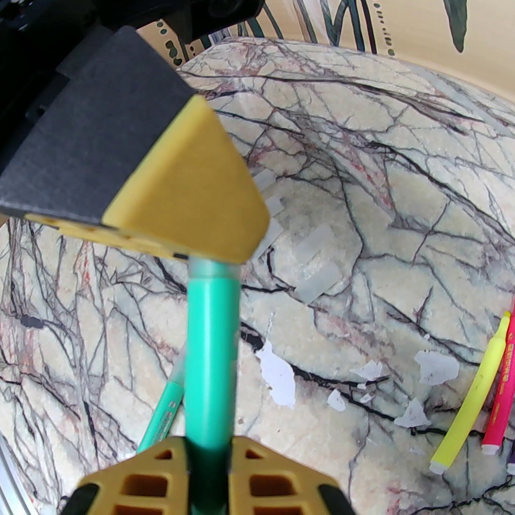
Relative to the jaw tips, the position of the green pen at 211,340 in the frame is higher.
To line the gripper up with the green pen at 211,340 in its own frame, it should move 2 millimeters left and 29 millimeters up.
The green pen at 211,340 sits 30 millimeters from the gripper's fingertips.
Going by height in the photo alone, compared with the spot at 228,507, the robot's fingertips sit higher.
